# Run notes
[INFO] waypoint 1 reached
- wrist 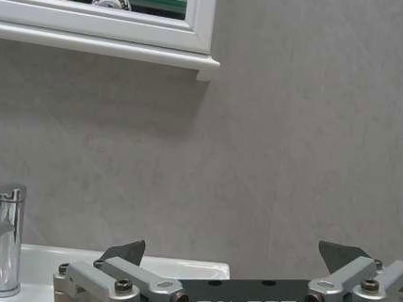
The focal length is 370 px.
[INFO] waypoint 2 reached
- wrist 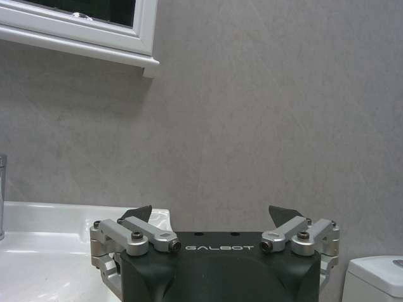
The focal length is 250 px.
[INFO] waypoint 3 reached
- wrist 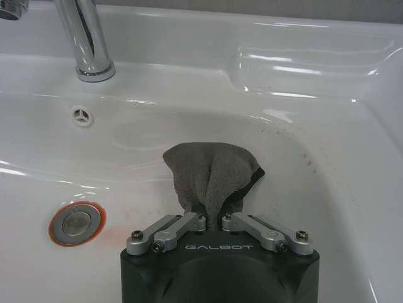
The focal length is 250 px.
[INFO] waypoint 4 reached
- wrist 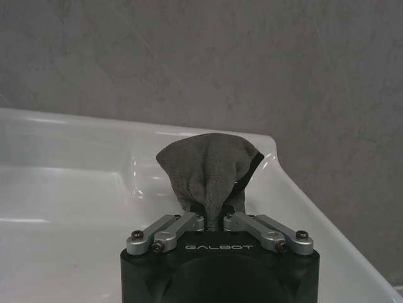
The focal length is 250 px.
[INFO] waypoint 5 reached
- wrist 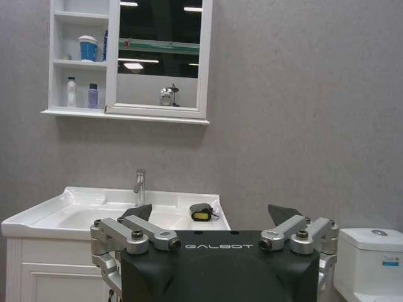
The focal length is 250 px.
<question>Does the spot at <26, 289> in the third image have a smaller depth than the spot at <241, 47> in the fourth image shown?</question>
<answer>Yep.</answer>
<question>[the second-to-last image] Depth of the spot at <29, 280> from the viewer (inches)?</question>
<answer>9.9 inches.</answer>
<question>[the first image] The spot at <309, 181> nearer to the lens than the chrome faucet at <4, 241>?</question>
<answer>Nope.</answer>
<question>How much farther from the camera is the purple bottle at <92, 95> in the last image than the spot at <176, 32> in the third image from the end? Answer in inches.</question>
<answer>33.1 inches.</answer>
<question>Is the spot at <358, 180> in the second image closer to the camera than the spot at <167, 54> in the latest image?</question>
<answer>Yep.</answer>
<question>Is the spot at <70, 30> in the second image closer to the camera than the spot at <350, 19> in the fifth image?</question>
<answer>Yep.</answer>
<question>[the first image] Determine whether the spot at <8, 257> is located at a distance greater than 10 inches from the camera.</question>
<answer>Yep.</answer>
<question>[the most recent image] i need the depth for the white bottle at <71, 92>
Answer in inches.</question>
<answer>46.2 inches.</answer>
